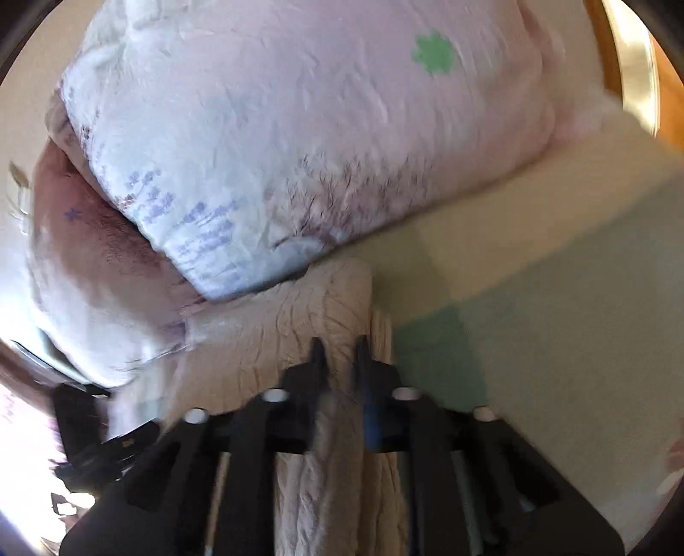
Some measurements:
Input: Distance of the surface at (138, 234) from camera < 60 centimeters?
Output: Yes
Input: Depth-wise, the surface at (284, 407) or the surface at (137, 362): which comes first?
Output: Of the surface at (137, 362) and the surface at (284, 407), the one nearer the lens is the surface at (284, 407).
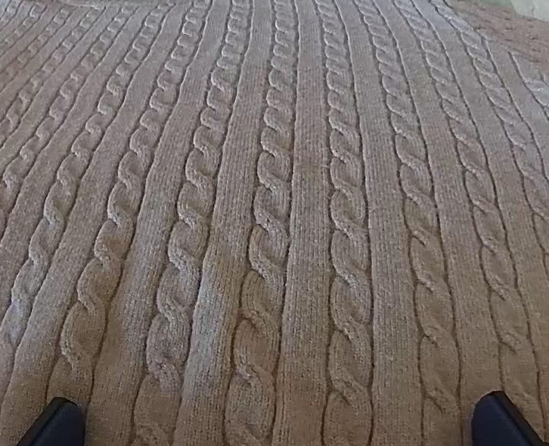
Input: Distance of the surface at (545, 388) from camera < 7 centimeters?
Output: No
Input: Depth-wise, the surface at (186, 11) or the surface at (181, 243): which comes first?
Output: Of the surface at (181, 243) and the surface at (186, 11), the one nearer the lens is the surface at (181, 243).
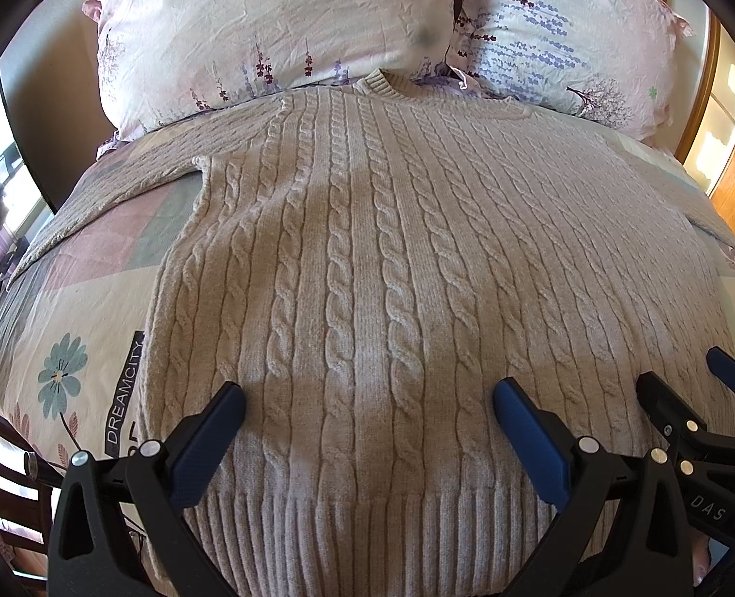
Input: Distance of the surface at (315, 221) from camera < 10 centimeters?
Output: No
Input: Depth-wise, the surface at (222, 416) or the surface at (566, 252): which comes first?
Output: Of the surface at (566, 252) and the surface at (222, 416), the one nearer the lens is the surface at (222, 416).
